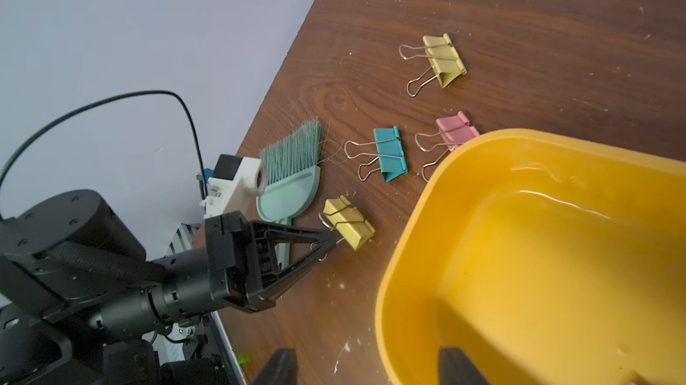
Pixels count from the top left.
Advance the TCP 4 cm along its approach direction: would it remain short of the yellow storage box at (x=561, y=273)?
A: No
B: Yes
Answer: B: Yes
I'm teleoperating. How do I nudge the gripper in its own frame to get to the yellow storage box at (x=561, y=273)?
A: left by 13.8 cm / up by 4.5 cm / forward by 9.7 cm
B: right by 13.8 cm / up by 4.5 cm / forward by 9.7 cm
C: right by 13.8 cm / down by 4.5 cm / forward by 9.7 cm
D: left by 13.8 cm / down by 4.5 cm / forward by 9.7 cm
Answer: C: right by 13.8 cm / down by 4.5 cm / forward by 9.7 cm
